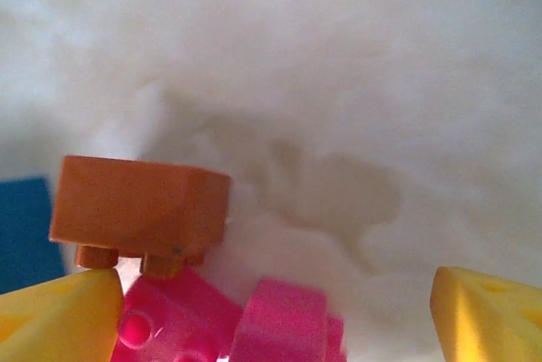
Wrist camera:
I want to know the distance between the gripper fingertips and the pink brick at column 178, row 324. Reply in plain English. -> Distance from the fingertips to the pink brick at column 178, row 324: 2.5cm.
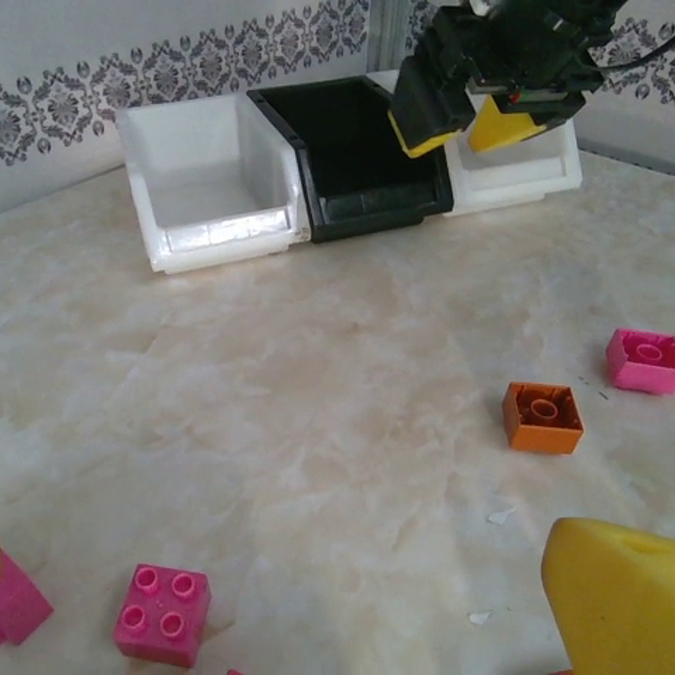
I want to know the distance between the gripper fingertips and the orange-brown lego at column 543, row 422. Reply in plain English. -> Distance from the fingertips to the orange-brown lego at column 543, row 422: 24.3cm.
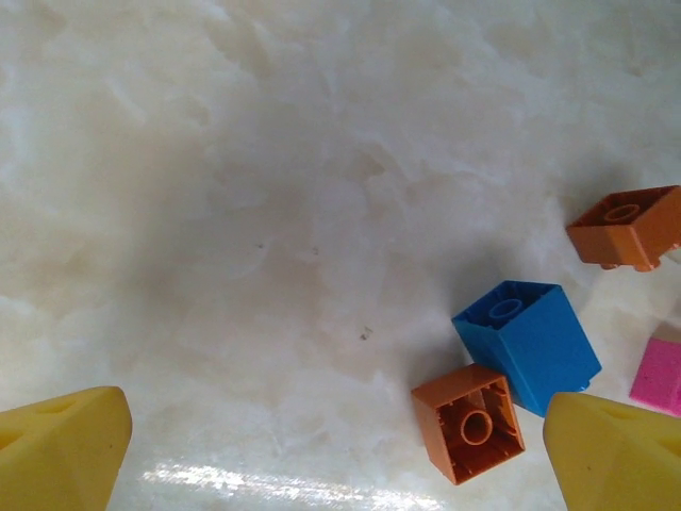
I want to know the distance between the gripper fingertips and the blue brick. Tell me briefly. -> Distance from the fingertips to the blue brick: 8.7cm.
